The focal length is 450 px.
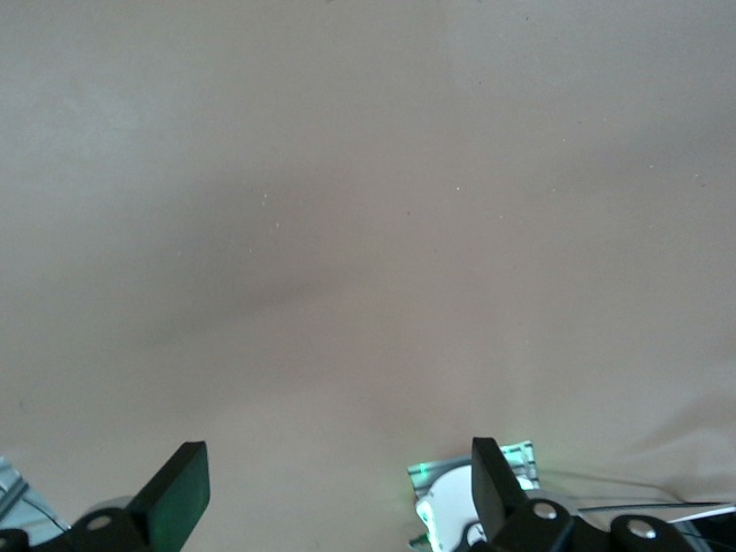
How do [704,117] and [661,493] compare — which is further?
[661,493]

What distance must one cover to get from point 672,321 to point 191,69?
65.7cm

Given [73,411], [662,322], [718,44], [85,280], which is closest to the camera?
[718,44]

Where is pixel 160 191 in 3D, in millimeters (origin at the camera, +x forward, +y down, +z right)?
(504, -102, -240)

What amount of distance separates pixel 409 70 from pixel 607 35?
20.0cm

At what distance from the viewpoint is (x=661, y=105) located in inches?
18.55

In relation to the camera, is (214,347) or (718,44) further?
(214,347)

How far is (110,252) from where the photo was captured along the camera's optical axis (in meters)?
0.54

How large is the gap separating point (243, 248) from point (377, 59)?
261 mm

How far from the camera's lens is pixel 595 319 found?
58.5 cm

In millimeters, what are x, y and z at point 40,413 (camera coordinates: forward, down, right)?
(641, 192, -480)

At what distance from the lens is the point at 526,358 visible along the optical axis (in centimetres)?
61.0

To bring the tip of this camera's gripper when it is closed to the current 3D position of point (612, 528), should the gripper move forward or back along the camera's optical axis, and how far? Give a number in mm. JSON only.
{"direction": "back", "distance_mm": 63}

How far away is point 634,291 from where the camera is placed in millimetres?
567

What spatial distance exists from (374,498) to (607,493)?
1.271 feet

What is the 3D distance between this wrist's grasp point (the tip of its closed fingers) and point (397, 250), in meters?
0.39

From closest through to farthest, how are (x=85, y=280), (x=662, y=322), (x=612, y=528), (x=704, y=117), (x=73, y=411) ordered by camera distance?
1. (x=612, y=528)
2. (x=704, y=117)
3. (x=85, y=280)
4. (x=662, y=322)
5. (x=73, y=411)

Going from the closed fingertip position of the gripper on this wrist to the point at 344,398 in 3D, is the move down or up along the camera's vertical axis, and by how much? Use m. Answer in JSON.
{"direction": "down", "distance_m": 0.105}

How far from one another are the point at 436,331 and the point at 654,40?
0.40 metres

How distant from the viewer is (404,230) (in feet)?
1.73

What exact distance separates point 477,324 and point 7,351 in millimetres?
630

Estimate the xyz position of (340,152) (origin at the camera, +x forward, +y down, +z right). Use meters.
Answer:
(0.488, -0.141, -0.034)

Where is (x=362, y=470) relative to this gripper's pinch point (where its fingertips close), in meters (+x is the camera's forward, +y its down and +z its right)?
(0.536, 0.237, -0.003)

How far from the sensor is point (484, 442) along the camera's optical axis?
0.14 meters

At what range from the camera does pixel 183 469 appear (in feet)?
0.43

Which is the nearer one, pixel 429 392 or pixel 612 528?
pixel 612 528

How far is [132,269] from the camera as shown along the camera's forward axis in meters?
0.55
